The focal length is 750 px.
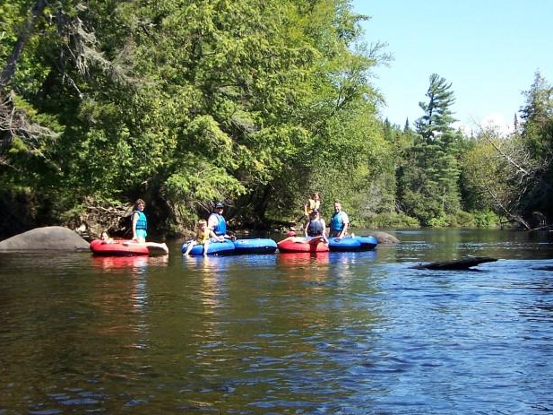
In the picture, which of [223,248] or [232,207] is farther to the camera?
[232,207]

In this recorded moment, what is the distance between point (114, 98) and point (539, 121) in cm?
4402

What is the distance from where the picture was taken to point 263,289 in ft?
41.9

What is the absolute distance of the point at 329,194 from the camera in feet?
135

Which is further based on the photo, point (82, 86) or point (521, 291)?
point (82, 86)

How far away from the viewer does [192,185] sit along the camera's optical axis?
29560 mm

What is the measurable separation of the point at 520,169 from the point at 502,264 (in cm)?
3630

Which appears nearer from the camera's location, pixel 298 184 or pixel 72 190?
pixel 72 190

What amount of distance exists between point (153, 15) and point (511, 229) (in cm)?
4066

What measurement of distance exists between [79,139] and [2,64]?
11.1 ft

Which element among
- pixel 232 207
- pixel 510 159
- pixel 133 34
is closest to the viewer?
pixel 133 34

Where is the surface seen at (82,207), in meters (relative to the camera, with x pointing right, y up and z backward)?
(-7.71, 0.00, -30.02)

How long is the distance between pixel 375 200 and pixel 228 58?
1652 inches

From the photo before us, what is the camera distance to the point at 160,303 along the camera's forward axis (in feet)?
36.2

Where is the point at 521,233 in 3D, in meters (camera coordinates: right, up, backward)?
(15.28, -1.62, -46.80)

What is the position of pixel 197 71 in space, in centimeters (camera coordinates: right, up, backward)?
(-320, 553, -3043)

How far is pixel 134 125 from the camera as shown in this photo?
2572 centimetres

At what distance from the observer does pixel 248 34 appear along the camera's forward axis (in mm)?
31363

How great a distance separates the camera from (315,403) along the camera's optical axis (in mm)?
5660

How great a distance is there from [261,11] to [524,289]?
24.4 metres

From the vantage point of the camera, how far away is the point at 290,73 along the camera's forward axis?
34.4 metres

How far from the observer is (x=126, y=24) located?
24644 mm

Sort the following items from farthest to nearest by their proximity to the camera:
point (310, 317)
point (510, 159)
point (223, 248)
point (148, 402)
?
point (510, 159), point (223, 248), point (310, 317), point (148, 402)
